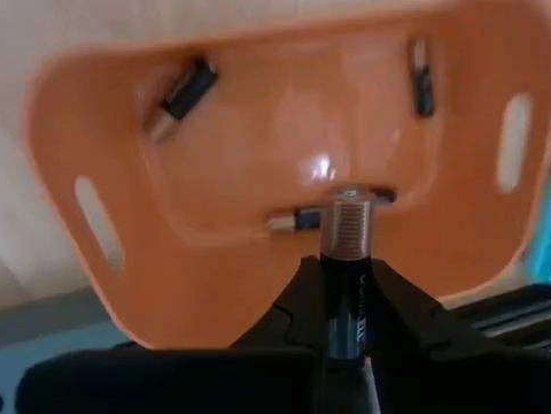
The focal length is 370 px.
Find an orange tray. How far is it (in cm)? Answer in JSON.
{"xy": [303, 124], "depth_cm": 21.5}
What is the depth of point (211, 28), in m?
0.184
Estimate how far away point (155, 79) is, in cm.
19.0
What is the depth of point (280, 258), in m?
0.233
